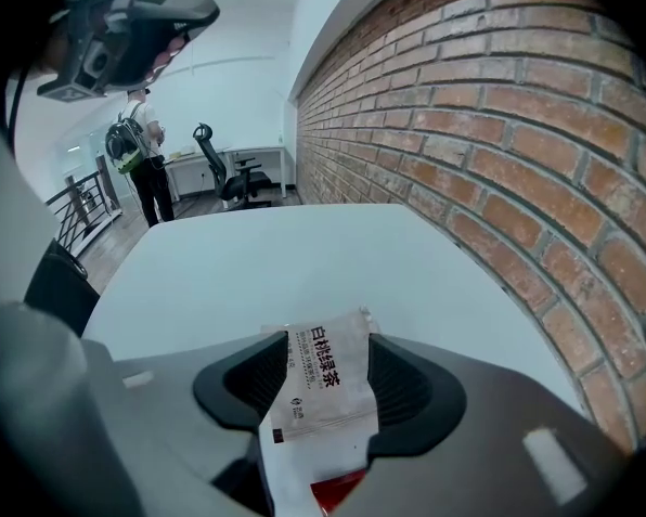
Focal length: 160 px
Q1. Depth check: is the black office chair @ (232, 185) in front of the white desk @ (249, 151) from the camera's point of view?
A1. yes

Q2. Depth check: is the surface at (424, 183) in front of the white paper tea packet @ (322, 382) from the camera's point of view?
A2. no

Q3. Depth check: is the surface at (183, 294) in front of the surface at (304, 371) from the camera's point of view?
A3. no

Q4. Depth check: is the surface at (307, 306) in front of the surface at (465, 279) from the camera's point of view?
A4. yes

